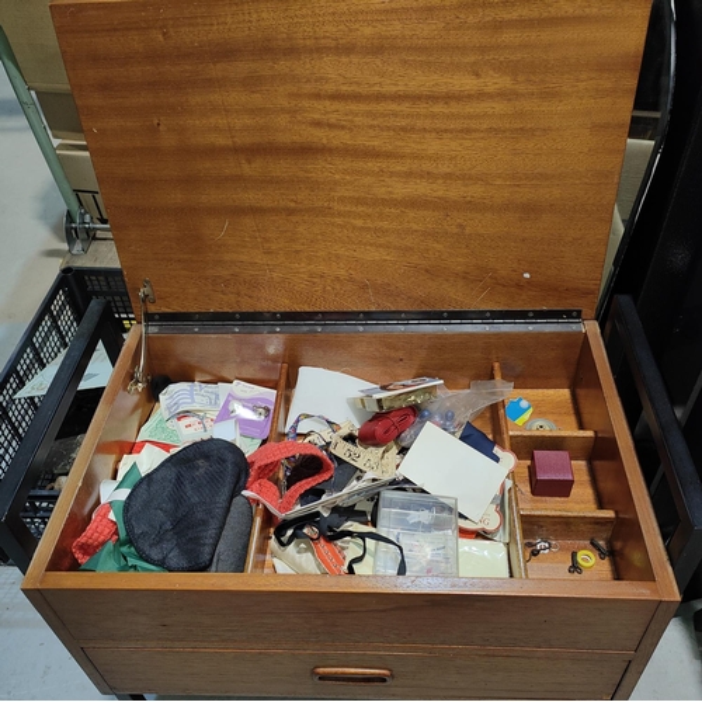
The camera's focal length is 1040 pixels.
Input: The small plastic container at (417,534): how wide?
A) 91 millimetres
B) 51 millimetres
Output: A)
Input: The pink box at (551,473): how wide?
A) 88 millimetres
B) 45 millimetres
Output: B)
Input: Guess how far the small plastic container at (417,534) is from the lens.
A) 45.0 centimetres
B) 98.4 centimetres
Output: B)
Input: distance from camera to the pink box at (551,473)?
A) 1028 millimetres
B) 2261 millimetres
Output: A)
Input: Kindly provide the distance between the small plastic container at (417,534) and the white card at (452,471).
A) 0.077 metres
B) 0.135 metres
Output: A)
